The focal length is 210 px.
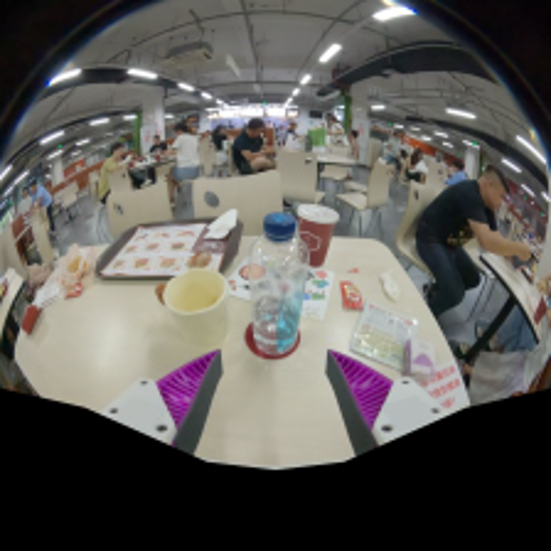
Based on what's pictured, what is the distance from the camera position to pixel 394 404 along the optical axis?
69mm

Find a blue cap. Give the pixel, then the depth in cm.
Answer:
[281,229], 20.4 cm

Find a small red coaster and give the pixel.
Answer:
(249, 340)

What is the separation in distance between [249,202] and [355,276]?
0.50 metres

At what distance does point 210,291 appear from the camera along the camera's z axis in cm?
33.6

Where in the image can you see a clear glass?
(276, 311)

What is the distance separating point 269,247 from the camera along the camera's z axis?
0.706 feet

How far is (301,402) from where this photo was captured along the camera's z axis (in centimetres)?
26.1

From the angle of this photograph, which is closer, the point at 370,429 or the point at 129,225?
the point at 370,429

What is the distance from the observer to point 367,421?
0.218 feet

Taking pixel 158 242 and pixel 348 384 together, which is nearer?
pixel 348 384

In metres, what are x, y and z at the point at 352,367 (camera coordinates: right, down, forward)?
(0.046, 0.057, 0.116)

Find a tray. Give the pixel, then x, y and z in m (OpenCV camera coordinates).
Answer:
(153,249), at (-0.357, -0.071, 0.547)

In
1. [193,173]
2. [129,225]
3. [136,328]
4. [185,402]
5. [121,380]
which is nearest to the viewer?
[185,402]

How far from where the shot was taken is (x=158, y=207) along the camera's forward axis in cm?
77.1

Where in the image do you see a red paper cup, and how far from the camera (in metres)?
[316, 234], 0.467 metres

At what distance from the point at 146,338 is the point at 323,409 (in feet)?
1.04

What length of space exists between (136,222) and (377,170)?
6.062ft

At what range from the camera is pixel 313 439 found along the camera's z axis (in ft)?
0.70

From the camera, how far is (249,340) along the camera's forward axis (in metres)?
0.34

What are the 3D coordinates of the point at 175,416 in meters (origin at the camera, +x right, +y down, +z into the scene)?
(-0.043, 0.061, 0.069)

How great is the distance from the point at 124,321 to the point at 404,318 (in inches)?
22.62

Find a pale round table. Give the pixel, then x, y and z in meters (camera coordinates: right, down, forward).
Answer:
(111, 370), at (-0.285, 0.166, 0.256)
